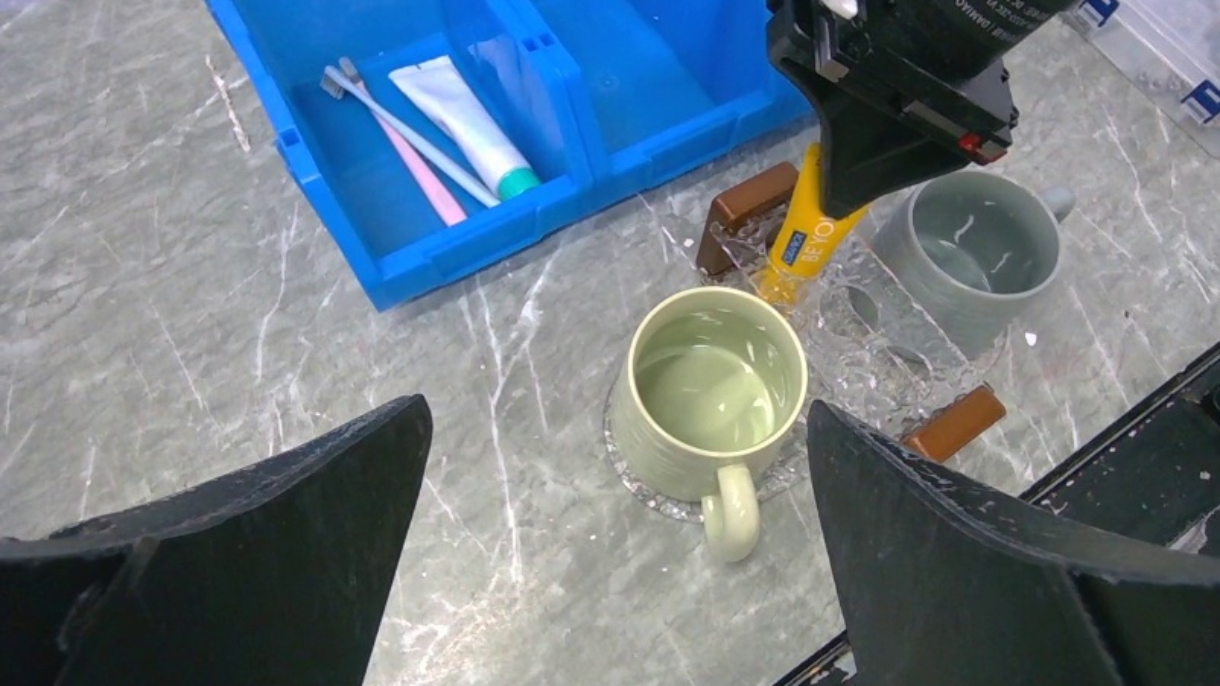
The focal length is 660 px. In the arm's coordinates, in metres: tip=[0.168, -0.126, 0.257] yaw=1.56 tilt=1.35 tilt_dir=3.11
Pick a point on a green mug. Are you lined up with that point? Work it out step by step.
Green mug: at (709, 391)
Going straight down, the gripper lands at: (595, 560)
Gap right in the picture ≈ 0.065 m
Gap up in the picture ≈ 0.099 m
Picture right, in the arm's axes = (cos(yaw), sin(yaw)) = (cos(1.56), sin(1.56)) = (0.011, 1.000)
Picture up, in the arm's axes = (-sin(yaw), cos(yaw)) = (-1.000, 0.011)
Move = gap right × picture right + gap up × picture up = 0.065 × (0.011, 1.000) + 0.099 × (-1.000, 0.011) = (-0.098, 0.066) m
Target = tip + move = (0.168, -0.126) + (-0.098, 0.066) = (0.070, -0.060) m
Length of the move = √((-0.098)² + 0.066²) = 0.118 m
Lined up (within 0.02 m)? 0.118 ≥ 0.02, so no
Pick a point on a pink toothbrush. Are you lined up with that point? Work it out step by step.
Pink toothbrush: at (441, 198)
Going straight down, the gripper lands at: (595, 560)
Gap right in the picture ≈ -0.118 m
Gap up in the picture ≈ 0.232 m
Picture right, in the arm's axes = (cos(yaw), sin(yaw)) = (cos(1.56), sin(1.56)) = (0.011, 1.000)
Picture up, in the arm's axes = (-sin(yaw), cos(yaw)) = (-1.000, 0.011)
Move = gap right × picture right + gap up × picture up = -0.118 × (0.011, 1.000) + 0.232 × (-1.000, 0.011) = (-0.233, -0.115) m
Target = tip + move = (0.168, -0.126) + (-0.233, -0.115) = (-0.065, -0.241) m
Length of the move = √((-0.233)² + (-0.115)²) = 0.260 m
Lined up (within 0.02 m)? 0.260 ≥ 0.02, so no
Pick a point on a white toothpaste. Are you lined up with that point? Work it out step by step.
White toothpaste: at (432, 84)
Going straight down, the gripper lands at: (595, 560)
Gap right in the picture ≈ -0.136 m
Gap up in the picture ≈ 0.326 m
Picture right, in the arm's axes = (cos(yaw), sin(yaw)) = (cos(1.56), sin(1.56)) = (0.011, 1.000)
Picture up, in the arm's axes = (-sin(yaw), cos(yaw)) = (-1.000, 0.011)
Move = gap right × picture right + gap up × picture up = -0.136 × (0.011, 1.000) + 0.326 × (-1.000, 0.011) = (-0.327, -0.132) m
Target = tip + move = (0.168, -0.126) + (-0.327, -0.132) = (-0.159, -0.258) m
Length of the move = √((-0.327)² + (-0.132)²) = 0.353 m
Lined up (within 0.02 m)? 0.353 ≥ 0.02, so no
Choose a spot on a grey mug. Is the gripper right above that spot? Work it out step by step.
Grey mug: at (969, 239)
Going straight down, the gripper lands at: (595, 560)
Gap right in the picture ≈ 0.239 m
Gap up in the picture ≈ 0.204 m
Picture right, in the arm's axes = (cos(yaw), sin(yaw)) = (cos(1.56), sin(1.56)) = (0.011, 1.000)
Picture up, in the arm's axes = (-sin(yaw), cos(yaw)) = (-1.000, 0.011)
Move = gap right × picture right + gap up × picture up = 0.239 × (0.011, 1.000) + 0.204 × (-1.000, 0.011) = (-0.201, 0.241) m
Target = tip + move = (0.168, -0.126) + (-0.201, 0.241) = (-0.033, 0.115) m
Length of the move = √((-0.201)² + 0.241²) = 0.314 m
Lined up (within 0.02 m)? 0.314 ≥ 0.02, so no
